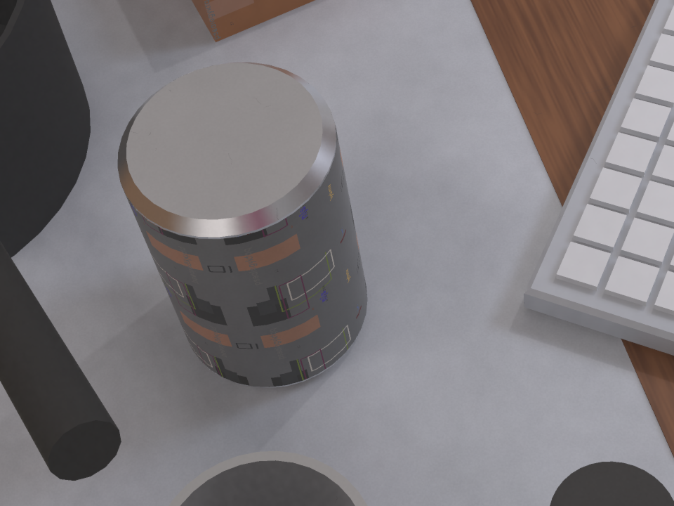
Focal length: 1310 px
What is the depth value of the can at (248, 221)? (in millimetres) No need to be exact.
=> I'd estimate 414 millimetres.
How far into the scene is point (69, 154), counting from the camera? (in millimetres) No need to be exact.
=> Somewhere near 561 millimetres.
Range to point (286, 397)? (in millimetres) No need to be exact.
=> Looks like 500 millimetres.
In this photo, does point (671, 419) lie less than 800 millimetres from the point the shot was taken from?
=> Yes.
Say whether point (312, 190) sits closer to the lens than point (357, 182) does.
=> Yes.
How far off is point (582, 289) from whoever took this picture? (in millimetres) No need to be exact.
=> About 494 millimetres.
